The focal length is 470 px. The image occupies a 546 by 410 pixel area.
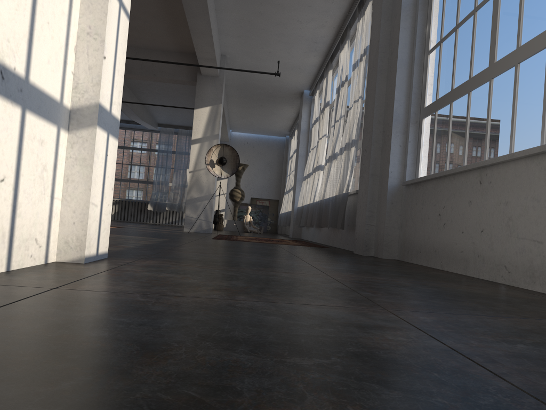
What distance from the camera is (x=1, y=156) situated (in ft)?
5.66

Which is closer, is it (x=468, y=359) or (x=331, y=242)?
(x=468, y=359)

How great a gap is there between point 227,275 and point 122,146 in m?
18.0

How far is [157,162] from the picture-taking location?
61.9ft

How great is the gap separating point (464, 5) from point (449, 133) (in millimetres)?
1185

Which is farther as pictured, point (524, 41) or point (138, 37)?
point (138, 37)

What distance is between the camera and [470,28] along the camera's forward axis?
166 inches

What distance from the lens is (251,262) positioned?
320cm

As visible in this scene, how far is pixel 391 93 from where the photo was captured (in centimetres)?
548

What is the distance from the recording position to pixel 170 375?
771 millimetres

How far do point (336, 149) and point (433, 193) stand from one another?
12.8 feet

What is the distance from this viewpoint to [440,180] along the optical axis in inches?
169

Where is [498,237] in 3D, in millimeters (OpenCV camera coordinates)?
(1415, 151, 3247)

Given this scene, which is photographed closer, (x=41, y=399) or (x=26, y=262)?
(x=41, y=399)

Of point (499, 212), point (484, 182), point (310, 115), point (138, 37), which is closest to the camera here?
point (499, 212)

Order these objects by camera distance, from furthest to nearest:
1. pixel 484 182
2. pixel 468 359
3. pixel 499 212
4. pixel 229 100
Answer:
pixel 229 100 → pixel 484 182 → pixel 499 212 → pixel 468 359

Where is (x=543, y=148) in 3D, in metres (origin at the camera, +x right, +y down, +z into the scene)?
(1.47, -0.39, 2.78)

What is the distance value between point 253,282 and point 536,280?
177 centimetres

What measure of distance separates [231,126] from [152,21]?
9.11 metres

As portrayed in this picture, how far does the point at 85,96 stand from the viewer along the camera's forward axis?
2.34 m

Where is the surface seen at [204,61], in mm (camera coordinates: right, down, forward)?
(-1788, -3103, 9512)

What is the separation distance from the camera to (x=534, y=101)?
316 centimetres

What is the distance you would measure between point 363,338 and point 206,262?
1.93 meters
